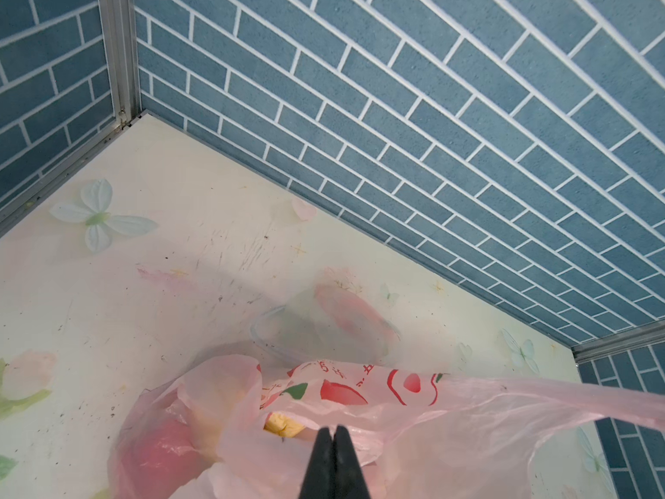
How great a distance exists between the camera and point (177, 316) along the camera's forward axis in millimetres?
380

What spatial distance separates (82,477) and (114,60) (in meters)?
0.544

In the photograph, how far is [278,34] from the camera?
44.2cm

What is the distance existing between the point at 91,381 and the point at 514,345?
785 millimetres

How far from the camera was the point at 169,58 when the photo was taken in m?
0.493

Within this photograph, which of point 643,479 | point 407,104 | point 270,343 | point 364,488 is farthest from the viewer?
point 643,479

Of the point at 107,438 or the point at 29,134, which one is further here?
the point at 29,134

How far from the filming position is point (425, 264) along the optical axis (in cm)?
69.9

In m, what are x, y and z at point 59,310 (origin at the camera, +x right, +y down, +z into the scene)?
(-0.316, 0.066, 0.329)

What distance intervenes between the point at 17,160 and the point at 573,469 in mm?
1067

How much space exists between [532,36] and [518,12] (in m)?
0.034

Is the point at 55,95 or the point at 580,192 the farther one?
the point at 580,192

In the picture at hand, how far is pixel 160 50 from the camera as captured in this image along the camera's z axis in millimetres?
487

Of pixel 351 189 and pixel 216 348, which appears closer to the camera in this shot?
pixel 216 348

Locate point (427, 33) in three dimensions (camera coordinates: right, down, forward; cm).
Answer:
(12.5, -26.4, 40.5)

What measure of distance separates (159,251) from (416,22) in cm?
45.3

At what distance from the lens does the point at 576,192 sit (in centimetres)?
50.5

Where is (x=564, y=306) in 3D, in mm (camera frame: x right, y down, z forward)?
(567, 133, 705)

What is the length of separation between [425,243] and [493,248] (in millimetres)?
141

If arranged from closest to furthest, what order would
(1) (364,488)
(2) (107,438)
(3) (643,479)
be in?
(1) (364,488), (2) (107,438), (3) (643,479)

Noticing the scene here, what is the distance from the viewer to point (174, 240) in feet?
1.431

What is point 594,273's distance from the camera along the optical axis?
0.616m

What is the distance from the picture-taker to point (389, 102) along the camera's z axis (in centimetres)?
46.9
